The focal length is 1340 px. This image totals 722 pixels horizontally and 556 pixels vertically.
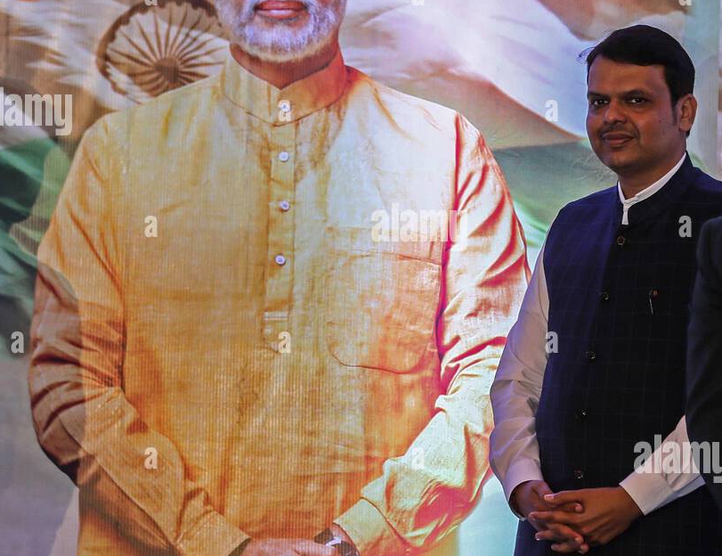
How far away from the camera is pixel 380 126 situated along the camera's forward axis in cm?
422

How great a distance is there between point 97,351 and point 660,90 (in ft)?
6.20

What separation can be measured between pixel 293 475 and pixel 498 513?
0.65 metres

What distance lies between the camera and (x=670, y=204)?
3.70 m

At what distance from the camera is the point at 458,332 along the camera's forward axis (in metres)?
4.13

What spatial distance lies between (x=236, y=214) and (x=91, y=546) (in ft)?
3.69

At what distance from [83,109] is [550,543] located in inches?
78.1

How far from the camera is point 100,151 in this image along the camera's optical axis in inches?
168

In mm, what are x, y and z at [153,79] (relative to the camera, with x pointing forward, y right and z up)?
(4271, -657, 628)

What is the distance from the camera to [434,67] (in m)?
4.21

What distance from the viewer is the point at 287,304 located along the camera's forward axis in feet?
13.6

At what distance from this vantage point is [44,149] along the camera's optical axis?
4291 millimetres

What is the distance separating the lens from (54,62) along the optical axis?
4292 mm

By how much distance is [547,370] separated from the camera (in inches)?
150

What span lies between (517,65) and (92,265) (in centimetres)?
148

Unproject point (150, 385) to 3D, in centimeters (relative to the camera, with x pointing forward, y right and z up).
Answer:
(419, -65, -33)

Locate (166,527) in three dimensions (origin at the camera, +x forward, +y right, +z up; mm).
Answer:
(4152, -599, -765)

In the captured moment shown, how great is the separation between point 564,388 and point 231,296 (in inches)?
43.4
